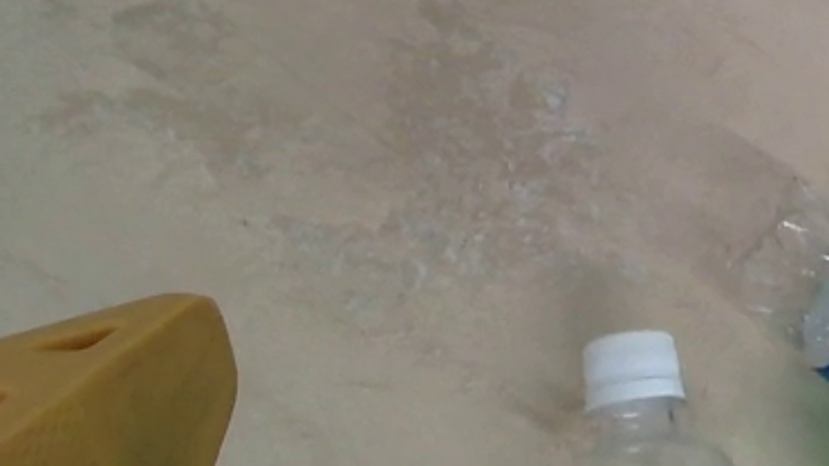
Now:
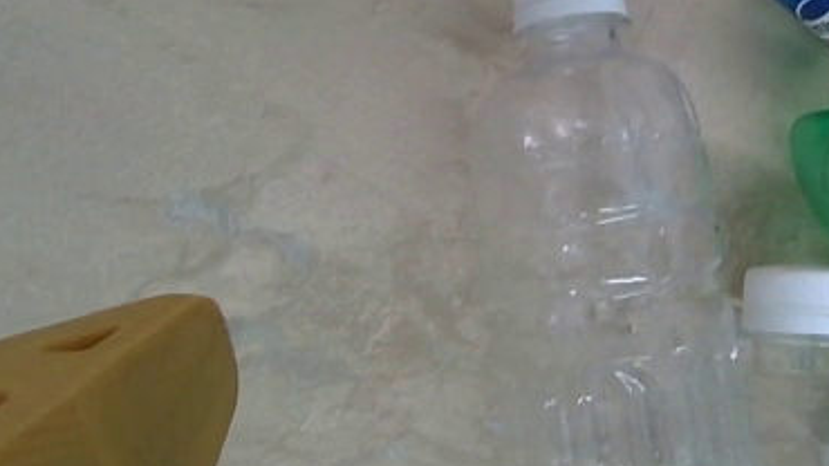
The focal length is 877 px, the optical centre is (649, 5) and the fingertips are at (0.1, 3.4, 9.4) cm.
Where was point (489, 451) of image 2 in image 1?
out of view
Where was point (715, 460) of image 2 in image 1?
out of view
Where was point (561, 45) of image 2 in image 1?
[626, 426]
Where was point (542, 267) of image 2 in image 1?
out of view
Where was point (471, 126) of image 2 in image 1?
out of view
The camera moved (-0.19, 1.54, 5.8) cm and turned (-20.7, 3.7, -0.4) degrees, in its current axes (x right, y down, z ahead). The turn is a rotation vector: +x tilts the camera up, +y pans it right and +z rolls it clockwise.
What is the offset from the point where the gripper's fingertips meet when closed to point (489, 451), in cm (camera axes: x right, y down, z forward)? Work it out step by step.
Same point in image 1: out of view, so can't triangulate
Depth by eye ≈ 23.3 cm
Right of the camera ≈ -4.3 cm
Down from the camera ≈ 12.0 cm
From the fingertips = (right, down, depth) - fingertips = (-4.3, 12.0, 23.3) - (0.1, 3.4, 9.4) = (-4.4, 8.6, 13.9) cm
Between the fingers? no
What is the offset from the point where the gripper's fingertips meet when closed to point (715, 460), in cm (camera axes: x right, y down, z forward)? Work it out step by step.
Same point in image 1: out of view, so can't triangulate
Depth by eye ≈ 23.9 cm
Right of the camera = (x - centre x) * depth / focal length = (715 - 649) * 23.9 / 877 = 1.8 cm
Down from the camera = (y - centre y) * depth / focal length = (460 - 5) * 23.9 / 877 = 12.4 cm
From the fingertips = (right, down, depth) - fingertips = (1.8, 12.4, 23.9) - (0.1, 3.4, 9.4) = (1.7, 9.0, 14.5) cm
Between the fingers? no
